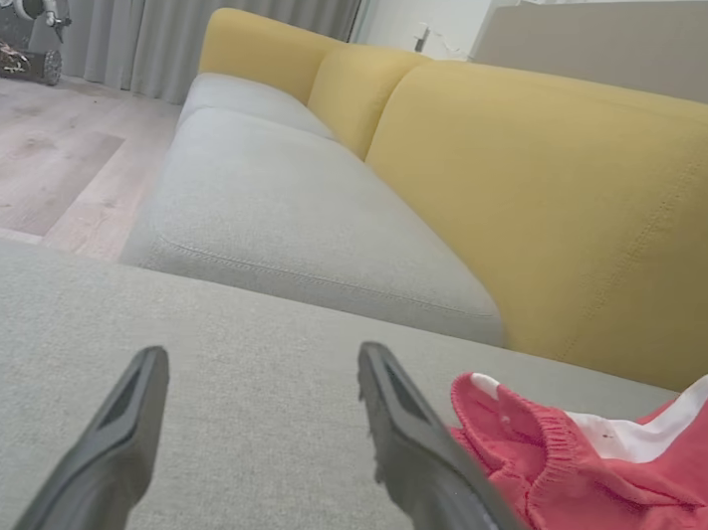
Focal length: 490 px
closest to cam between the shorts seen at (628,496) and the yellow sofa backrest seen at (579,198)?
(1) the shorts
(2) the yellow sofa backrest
(1)

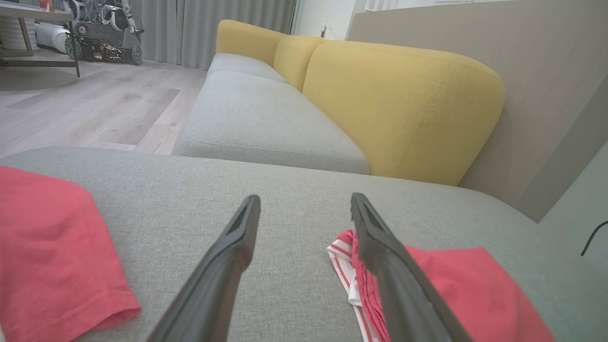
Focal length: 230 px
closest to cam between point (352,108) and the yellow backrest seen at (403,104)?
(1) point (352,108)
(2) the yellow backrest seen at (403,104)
(2)

